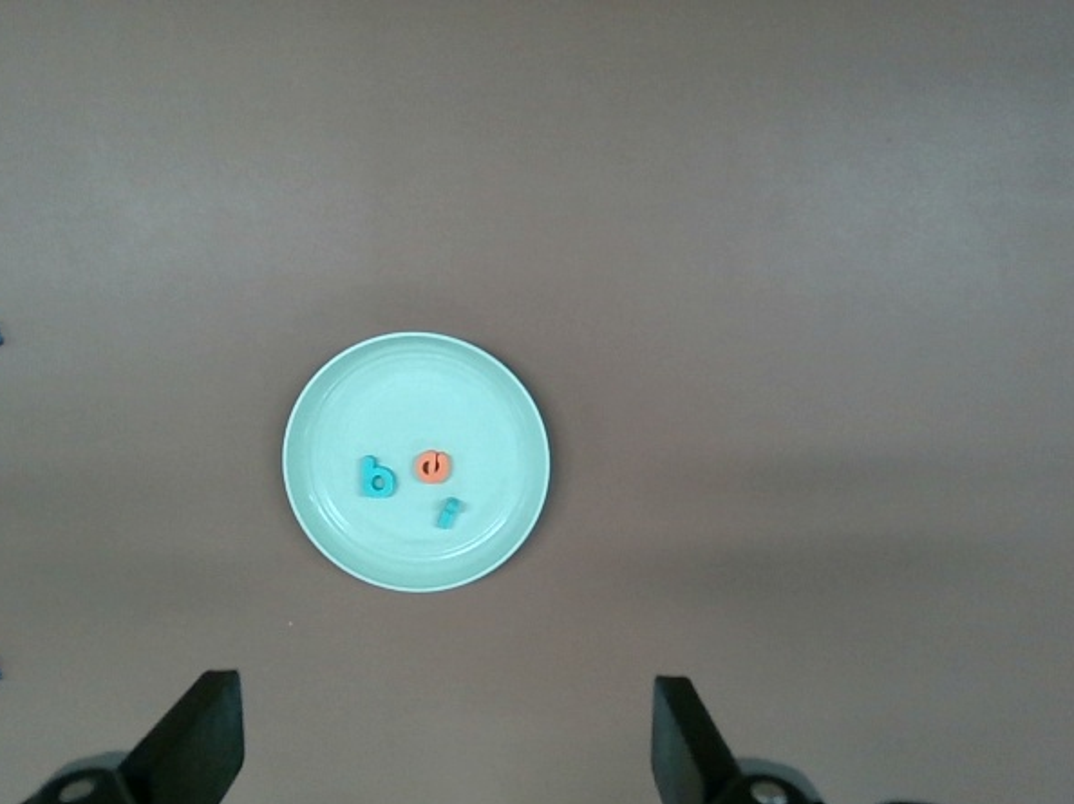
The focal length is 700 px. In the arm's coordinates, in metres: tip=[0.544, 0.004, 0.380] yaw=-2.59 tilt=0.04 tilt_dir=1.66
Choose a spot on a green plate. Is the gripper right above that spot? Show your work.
Green plate: pixel (461, 400)
Spot straight below the gripper: (489, 441)
Error right in the picture ≈ -0.021 m
Error up in the picture ≈ 0.031 m
Picture right, in the arm's axes = (cos(yaw), sin(yaw)) = (cos(-2.59), sin(-2.59)) = (-0.852, -0.524)
Picture up, in the arm's axes = (-sin(yaw), cos(yaw)) = (0.524, -0.852)
Move = error right × picture right + error up × picture up = -0.021 × (-0.852, -0.524) + 0.031 × (0.524, -0.852) = (0.034, -0.015) m
New position = tip + move = (0.544, 0.004) + (0.034, -0.015) = (0.578, -0.011) m
Distance to move = √(0.034² + (-0.015)²) = 0.037 m
Lined up (within 0.02 m)? 0.037 ≥ 0.02, so no
